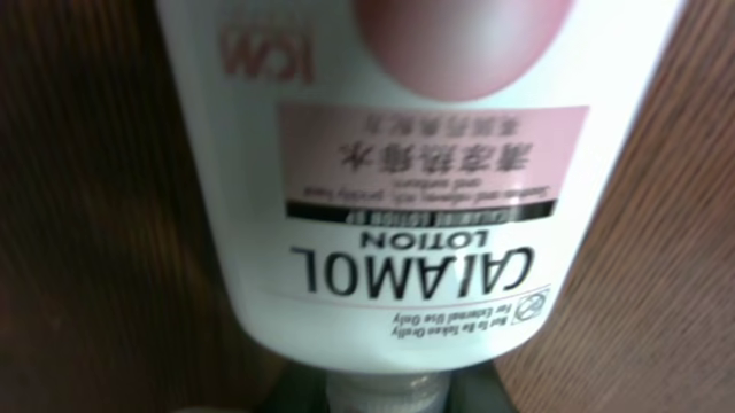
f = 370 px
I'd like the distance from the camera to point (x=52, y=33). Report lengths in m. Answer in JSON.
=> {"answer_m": 0.066}
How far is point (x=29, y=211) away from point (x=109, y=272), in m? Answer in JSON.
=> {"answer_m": 0.022}
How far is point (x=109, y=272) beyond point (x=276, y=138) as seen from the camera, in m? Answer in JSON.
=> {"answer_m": 0.047}
